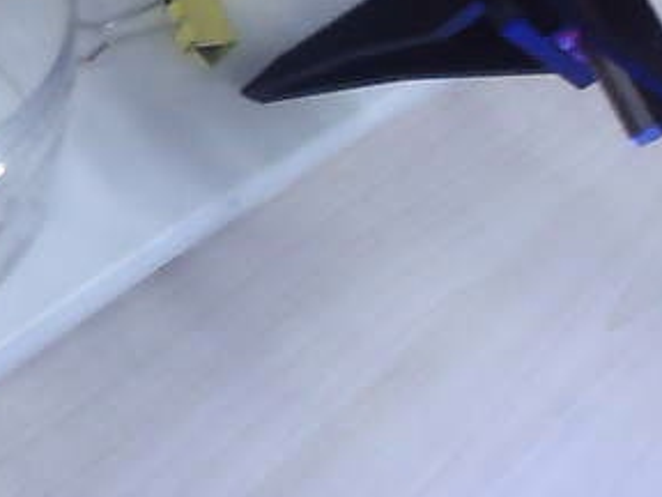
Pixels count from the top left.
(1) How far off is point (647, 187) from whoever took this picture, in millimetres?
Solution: 406 millimetres
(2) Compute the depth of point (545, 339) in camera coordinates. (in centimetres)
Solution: 36.0 centimetres
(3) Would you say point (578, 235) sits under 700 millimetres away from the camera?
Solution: yes
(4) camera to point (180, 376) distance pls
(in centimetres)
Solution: 31.2 centimetres
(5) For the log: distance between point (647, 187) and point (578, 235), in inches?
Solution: 1.6 inches
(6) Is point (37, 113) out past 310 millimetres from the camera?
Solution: no
